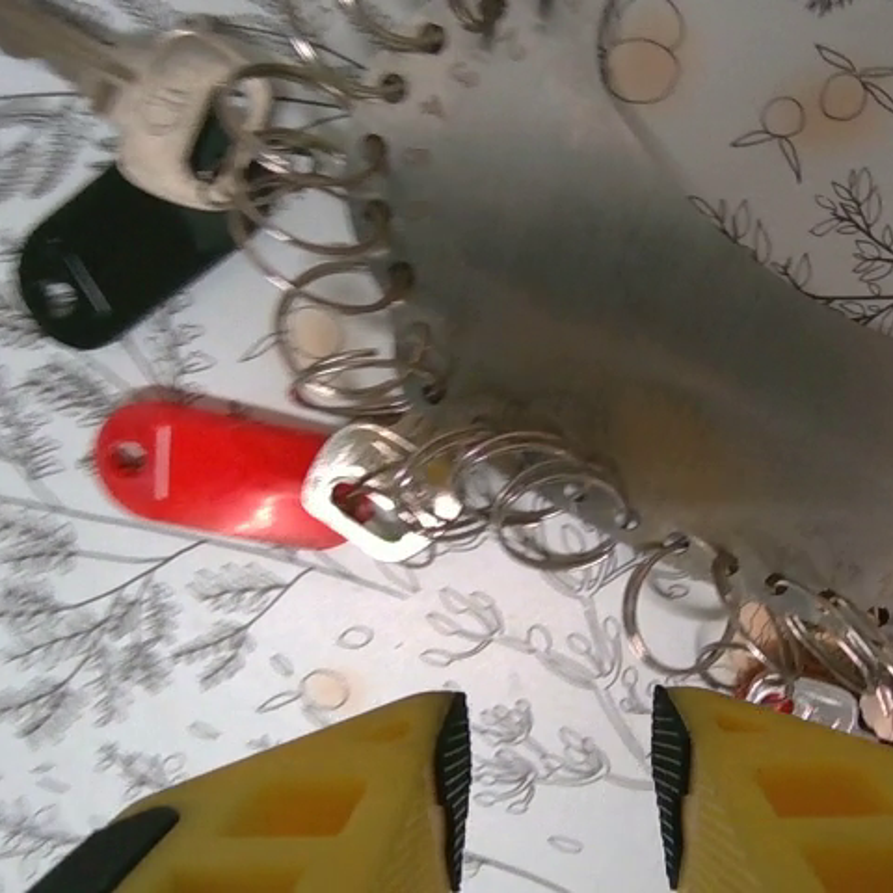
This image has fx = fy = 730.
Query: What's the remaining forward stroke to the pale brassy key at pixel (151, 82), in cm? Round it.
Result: The remaining forward travel before the fingers are even with the pale brassy key at pixel (151, 82) is 6 centimetres.
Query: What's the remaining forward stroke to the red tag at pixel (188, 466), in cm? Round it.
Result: The remaining forward travel before the fingers are even with the red tag at pixel (188, 466) is 4 centimetres.
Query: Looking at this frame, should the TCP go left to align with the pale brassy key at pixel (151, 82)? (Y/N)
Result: Y
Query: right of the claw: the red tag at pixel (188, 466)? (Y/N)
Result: N
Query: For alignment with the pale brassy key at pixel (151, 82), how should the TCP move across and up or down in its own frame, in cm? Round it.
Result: Aligning the claw with the pale brassy key at pixel (151, 82) in the end effector's frame takes 6 centimetres left and 8 centimetres up.
